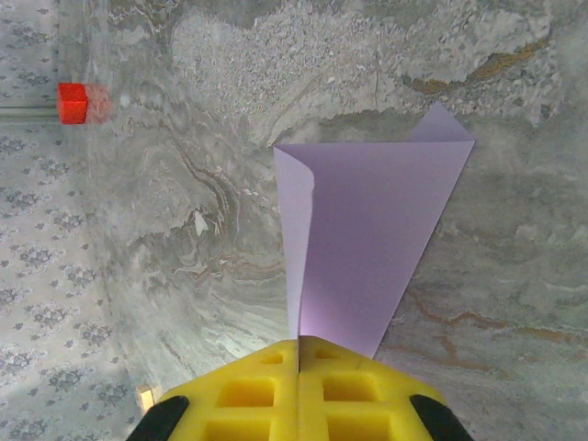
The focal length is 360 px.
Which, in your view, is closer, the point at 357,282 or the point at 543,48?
the point at 543,48

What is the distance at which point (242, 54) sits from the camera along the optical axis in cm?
18.1

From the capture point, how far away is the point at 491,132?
9.7cm

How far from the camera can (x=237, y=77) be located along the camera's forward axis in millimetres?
188

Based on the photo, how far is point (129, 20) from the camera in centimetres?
29.9

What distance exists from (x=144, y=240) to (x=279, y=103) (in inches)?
11.31

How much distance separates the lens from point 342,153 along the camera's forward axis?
133 mm

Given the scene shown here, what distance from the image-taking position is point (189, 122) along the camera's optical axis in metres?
0.245

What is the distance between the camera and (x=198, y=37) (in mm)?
213

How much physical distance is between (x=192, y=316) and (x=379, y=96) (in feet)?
0.860

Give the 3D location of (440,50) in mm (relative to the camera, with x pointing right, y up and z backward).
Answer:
(42, 49, -103)

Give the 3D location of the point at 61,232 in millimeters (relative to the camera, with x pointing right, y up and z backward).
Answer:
(-455, -23, -690)

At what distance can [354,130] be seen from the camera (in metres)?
0.134

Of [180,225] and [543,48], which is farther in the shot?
[180,225]

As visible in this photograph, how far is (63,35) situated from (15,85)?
18.9 centimetres

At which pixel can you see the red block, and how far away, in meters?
[72,102], 0.482 meters

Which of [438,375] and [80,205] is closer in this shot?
[438,375]

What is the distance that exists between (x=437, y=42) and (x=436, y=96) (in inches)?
0.58
